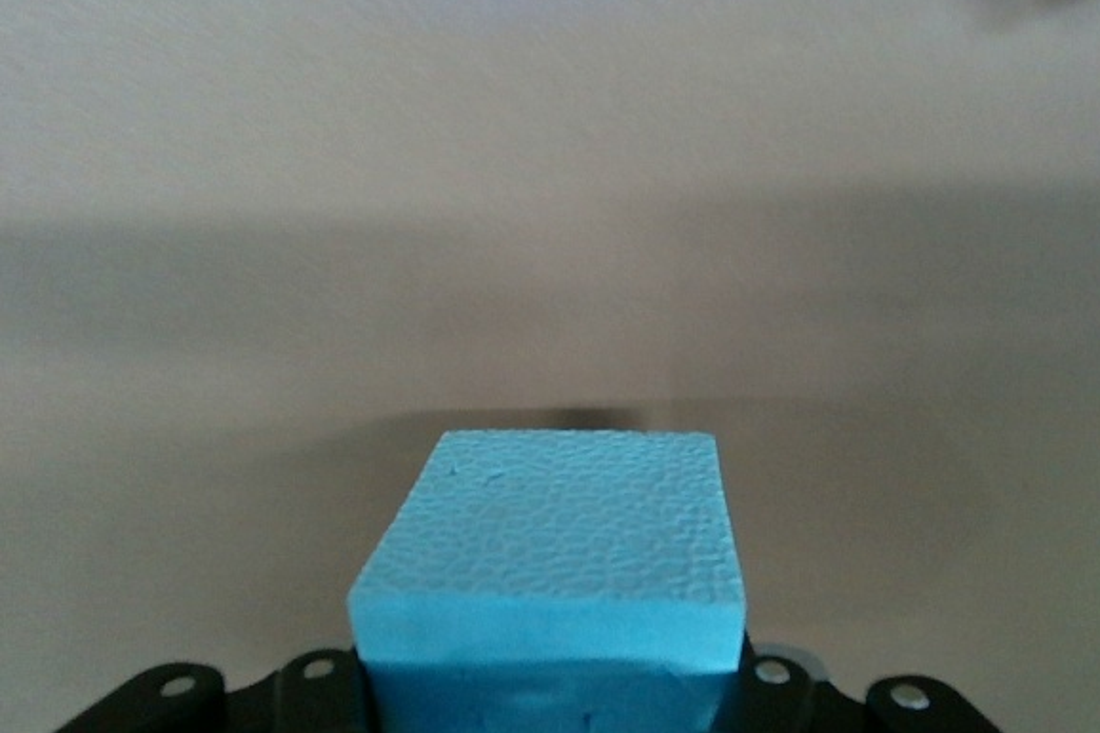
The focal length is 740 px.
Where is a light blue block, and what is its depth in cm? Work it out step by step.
Position in the image: (547, 600)
Opposite edges: (351, 613), (743, 613)
Size in pixels = 743 − 351 = 392 px
Real size ≈ 5.8 cm
Distance from the camera = focal length × real size ÷ size in pixels = 740 × 5.8 ÷ 392 = 10.9 cm
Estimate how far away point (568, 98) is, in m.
0.165
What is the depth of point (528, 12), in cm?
15.8
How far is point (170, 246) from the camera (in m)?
0.169
